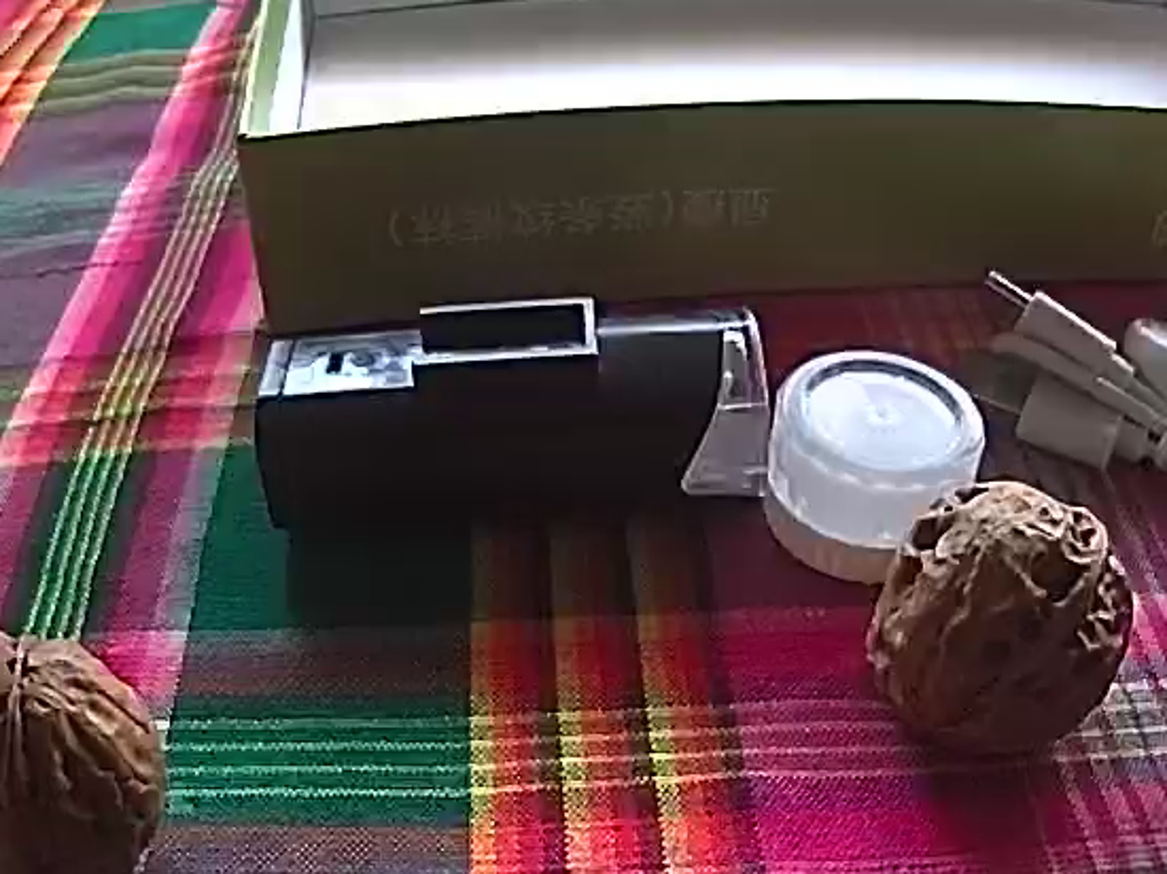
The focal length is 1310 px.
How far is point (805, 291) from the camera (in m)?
0.211
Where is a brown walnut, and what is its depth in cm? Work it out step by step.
Position in the image: (1000, 631)
Opposite edges: (951, 744), (1053, 497)
Apparent size = sqrt((1053 - 951)**2 + (744 - 497)**2) = 267 px
Physical size ~ 2.9 cm
Depth = focal length * physical size / apparent size = 1310 * 2.9 / 267 = 14.2 cm
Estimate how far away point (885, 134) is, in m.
0.190
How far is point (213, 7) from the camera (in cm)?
31.4
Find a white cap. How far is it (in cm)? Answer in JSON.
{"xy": [871, 431], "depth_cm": 16.2}
